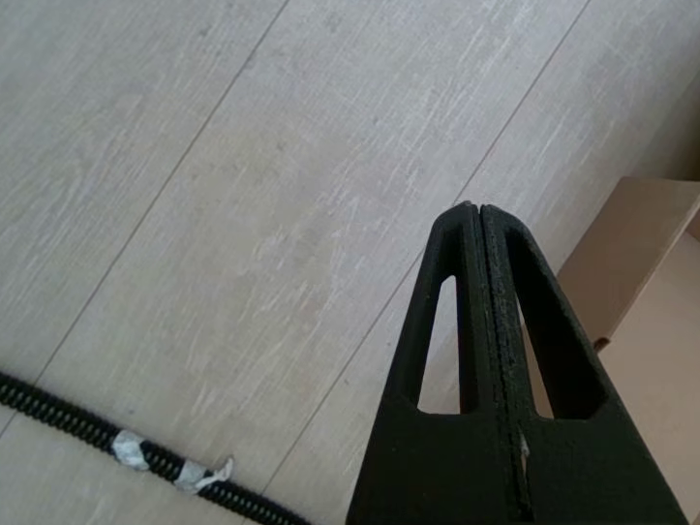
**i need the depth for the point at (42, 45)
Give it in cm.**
about 48.1 cm

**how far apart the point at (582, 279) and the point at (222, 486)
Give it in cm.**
about 34.3 cm

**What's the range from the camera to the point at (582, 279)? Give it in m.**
about 0.513 m

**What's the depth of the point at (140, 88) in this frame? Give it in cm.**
about 49.4 cm

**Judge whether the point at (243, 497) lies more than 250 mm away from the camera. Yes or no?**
yes

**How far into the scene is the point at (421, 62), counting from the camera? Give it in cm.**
about 51.6 cm

